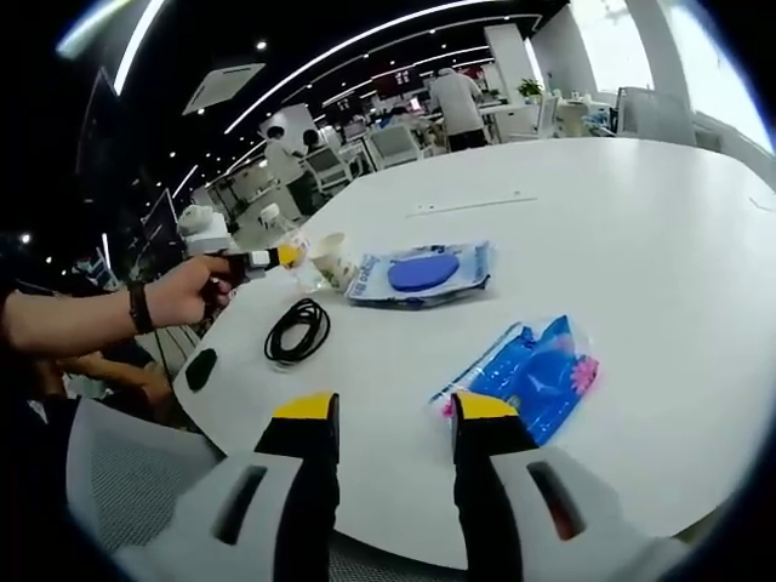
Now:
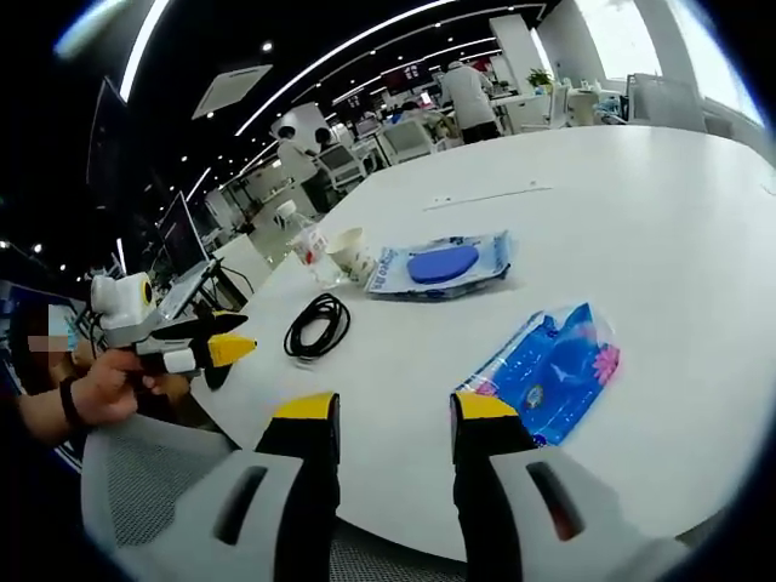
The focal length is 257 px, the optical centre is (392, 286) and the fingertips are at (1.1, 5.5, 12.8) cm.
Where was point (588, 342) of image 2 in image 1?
[565, 353]
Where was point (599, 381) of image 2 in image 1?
[576, 392]
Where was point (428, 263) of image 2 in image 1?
[409, 271]
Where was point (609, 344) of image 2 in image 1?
[587, 356]
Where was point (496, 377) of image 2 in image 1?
[473, 386]
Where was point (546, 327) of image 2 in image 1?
[524, 338]
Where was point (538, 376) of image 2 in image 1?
[515, 386]
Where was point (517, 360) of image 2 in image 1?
[494, 370]
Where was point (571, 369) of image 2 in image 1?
[548, 380]
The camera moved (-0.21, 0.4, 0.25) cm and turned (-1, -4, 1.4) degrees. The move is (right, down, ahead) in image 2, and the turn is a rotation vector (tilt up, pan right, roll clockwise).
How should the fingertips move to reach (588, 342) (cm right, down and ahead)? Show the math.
Same point in image 1: (565, 353)
Lens distortion: too large to triangulate
Depth ~ 16.5 cm
Right of the camera ~ 16.4 cm
Down from the camera ~ 4.6 cm
From the fingertips = (right, down, depth) - fingertips = (16.4, 4.6, 16.5) - (1.1, 5.5, 12.8) = (15.3, -0.9, 3.7) cm
Would the fingertips close on that exact spot? no
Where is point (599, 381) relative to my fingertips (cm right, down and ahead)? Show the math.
Same point in image 1: (576, 392)
Lens distortion: too large to triangulate
Depth ~ 14.6 cm
Right of the camera ~ 16.7 cm
Down from the camera ~ 7.6 cm
From the fingertips = (right, down, depth) - fingertips = (16.7, 7.6, 14.6) - (1.1, 5.5, 12.8) = (15.6, 2.1, 1.8) cm
Would the fingertips close on that exact spot? no
